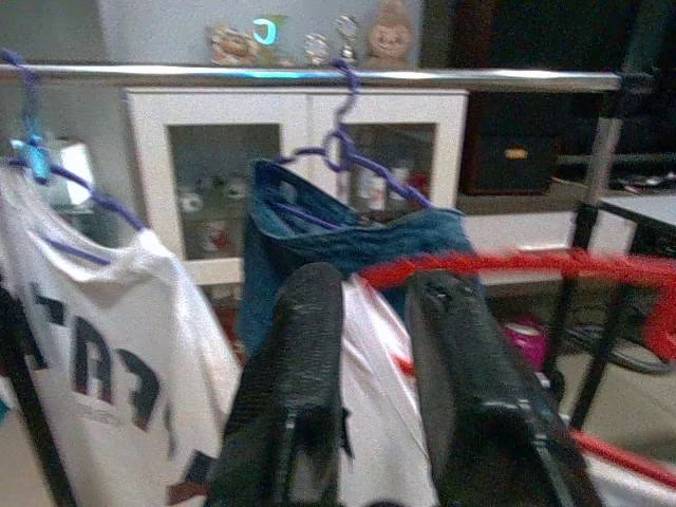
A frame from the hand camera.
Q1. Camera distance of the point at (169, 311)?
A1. 36.1 cm, roughly.

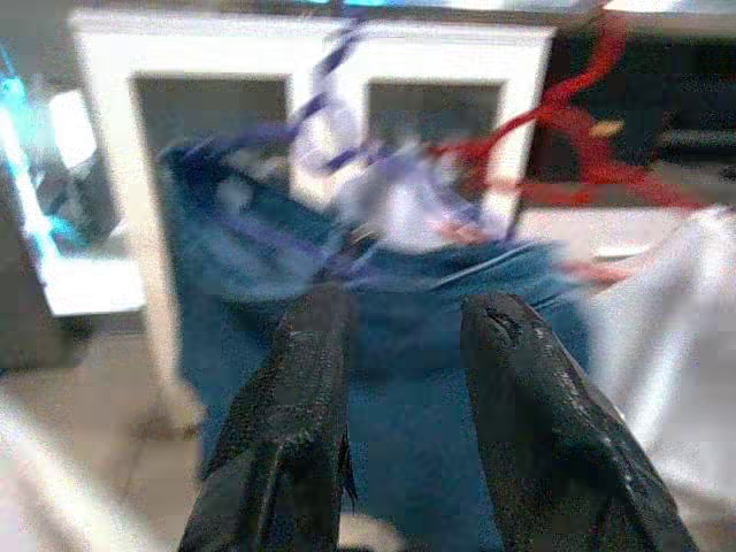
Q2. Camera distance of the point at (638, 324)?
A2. 33.5 cm, roughly.

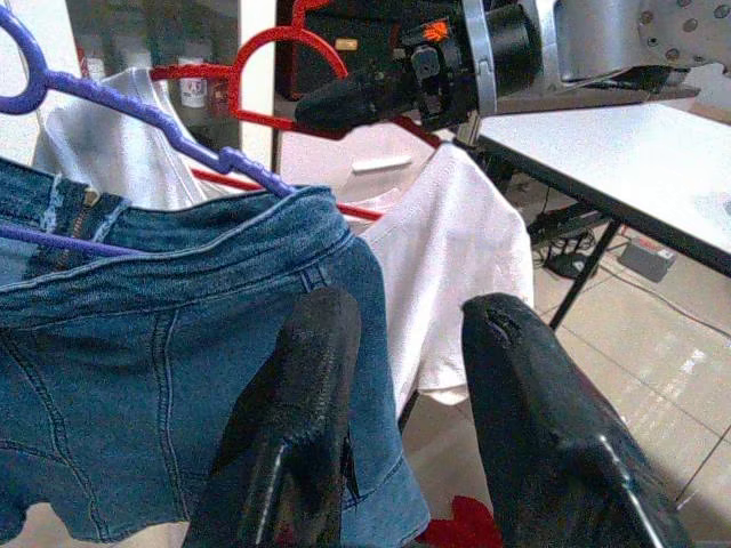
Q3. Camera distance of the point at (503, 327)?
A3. 7.9 cm, roughly.

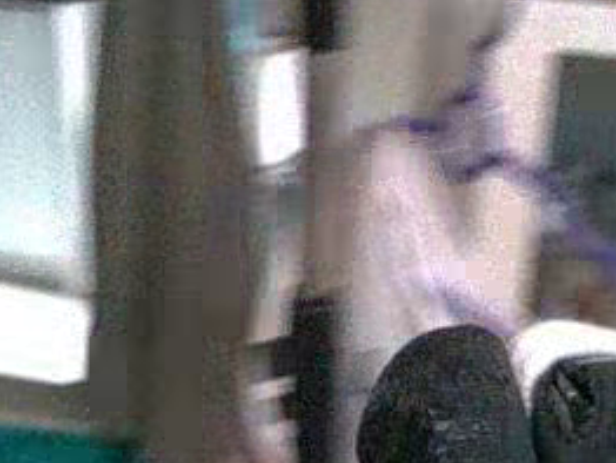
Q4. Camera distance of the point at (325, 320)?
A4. 48.7 cm, roughly.

